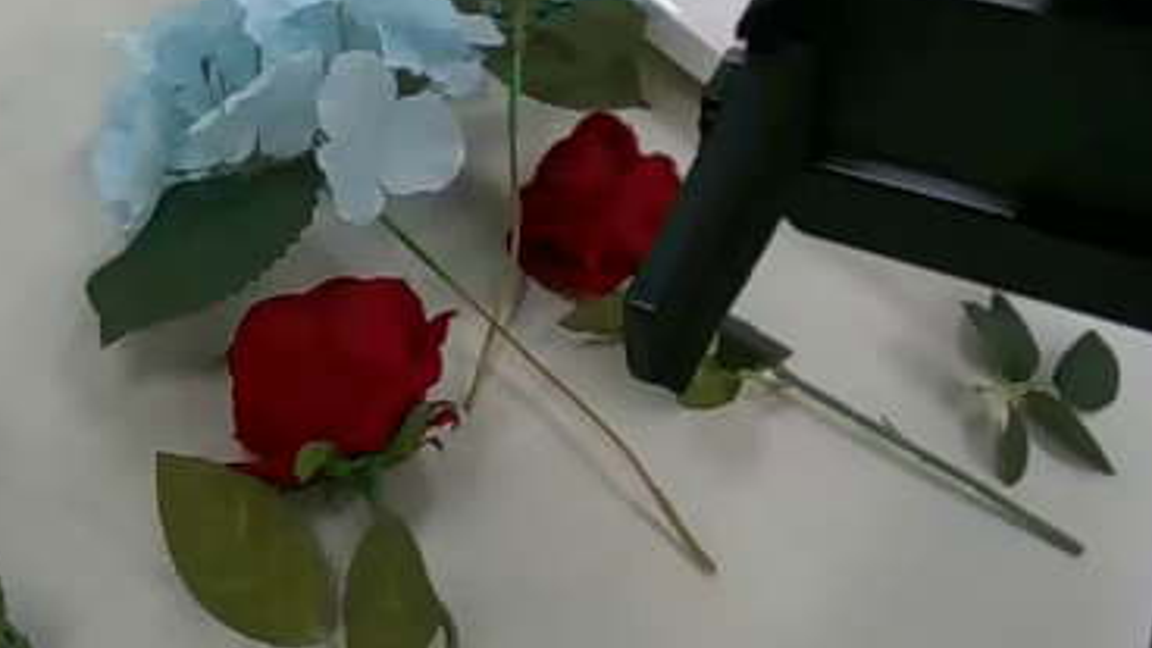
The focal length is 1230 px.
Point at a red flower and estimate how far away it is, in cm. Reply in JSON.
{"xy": [593, 208], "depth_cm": 51.4}
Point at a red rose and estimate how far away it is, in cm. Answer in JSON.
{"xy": [352, 367], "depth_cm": 39.6}
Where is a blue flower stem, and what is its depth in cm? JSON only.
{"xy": [514, 277], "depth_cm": 53.7}
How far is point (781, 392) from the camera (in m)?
0.564
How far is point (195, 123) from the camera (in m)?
0.466
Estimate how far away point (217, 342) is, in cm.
46.3
